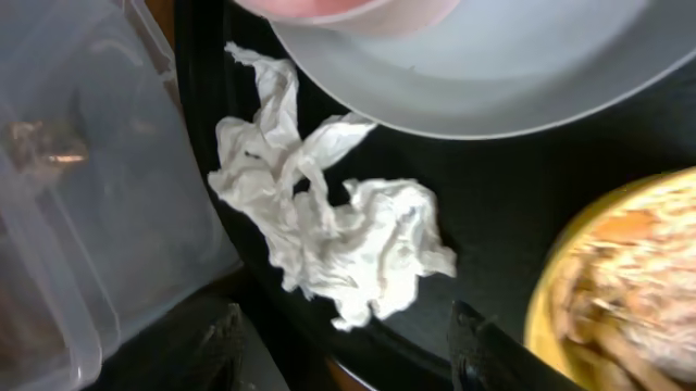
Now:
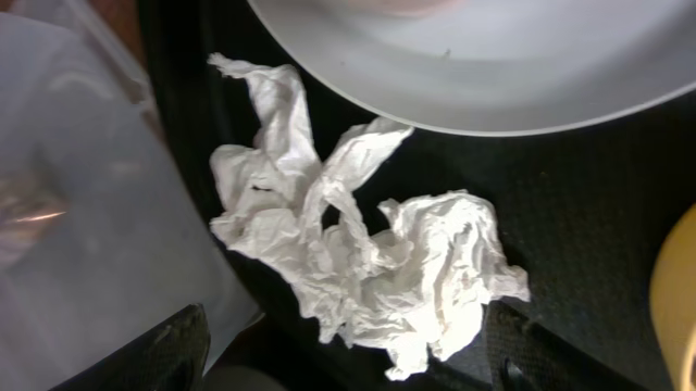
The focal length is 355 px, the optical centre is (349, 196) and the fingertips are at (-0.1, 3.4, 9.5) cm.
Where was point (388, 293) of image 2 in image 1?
[340, 252]
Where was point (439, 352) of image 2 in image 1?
[378, 311]
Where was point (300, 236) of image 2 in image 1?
[276, 195]
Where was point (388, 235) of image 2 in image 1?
[347, 206]
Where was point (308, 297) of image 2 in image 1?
[276, 247]
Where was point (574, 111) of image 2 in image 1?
[505, 123]
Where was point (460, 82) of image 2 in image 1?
[420, 92]
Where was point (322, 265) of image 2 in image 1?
[289, 220]
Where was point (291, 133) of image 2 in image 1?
[281, 113]
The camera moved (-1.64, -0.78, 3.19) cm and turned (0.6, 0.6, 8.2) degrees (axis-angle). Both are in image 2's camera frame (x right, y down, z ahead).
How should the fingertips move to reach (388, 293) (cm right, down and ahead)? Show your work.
Match in image 1: (340, 252)
Lens distortion: small
Corrected for the turn = (340, 252) rotated by (-0.6, -0.6, -8.2) degrees = (345, 257)
Shift in x = 345 - 388 = -43 px
Pixels from centre = 345 - 349 = -4 px
Depth = (focal length × move right - pixels from centre × move ahead) / shift = (355 × (-1.64) - (-4) × 3.19) / (-43) = (-582.2 - (-12.76)) / (-43) = -569.44 / (-43) = 13.2 cm
Right of the camera = (x - centre x) × depth / focal length = (388 - 349) × 13.2 / 355 = 1.5 cm
Down from the camera = (y - centre y) × depth / focal length = (293 - 196) × 13.2 / 355 = 3.6 cm
Offset = (right, down, depth) - fingertips = (1.5, 3.6, 13.2) - (-0.1, 3.4, 9.5) = (1.6, 0.2, 3.7) cm
If I closed now, would that point be between the fingertips? no
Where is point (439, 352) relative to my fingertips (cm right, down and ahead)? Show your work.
Match in image 1: (378, 311)
Lens distortion: small
Corrected for the turn = (378, 311) rotated by (-0.6, -0.6, -8.2) degrees = (391, 310)
Shift in x = 391 - 439 = -48 px
Pixels from centre = 391 - 349 = 42 px
Depth = (focal length × move right - pixels from centre × move ahead) / shift = (355 × (-1.64) - 42 × 3.19) / (-48) = (-582.2 - 133.98) / (-48) = -716.18 / (-48) = 14.9 cm
Right of the camera = (x - centre x) × depth / focal length = (439 - 349) × 14.9 / 355 = 3.8 cm
Down from the camera = (y - centre y) × depth / focal length = (352 - 196) × 14.9 / 355 = 6.5 cm
Offset = (right, down, depth) - fingertips = (3.8, 6.5, 14.9) - (-0.1, 3.4, 9.5) = (3.9, 3.1, 5.4) cm
If I closed now, would that point be between the fingertips? no
